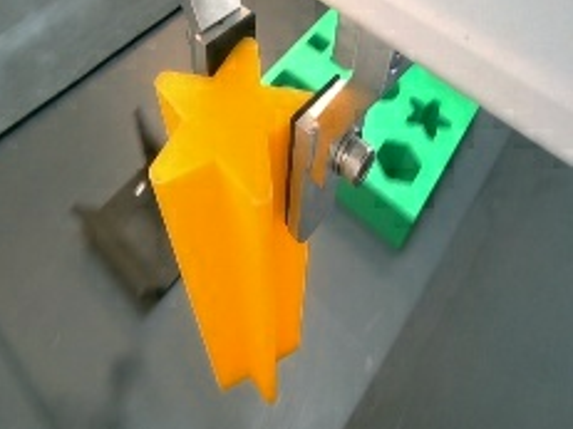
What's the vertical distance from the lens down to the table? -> about 37.7 cm
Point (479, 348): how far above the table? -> about 7.1 cm
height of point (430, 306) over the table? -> about 1.8 cm
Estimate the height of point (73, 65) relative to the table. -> about 1.5 cm
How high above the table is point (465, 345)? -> about 6.1 cm
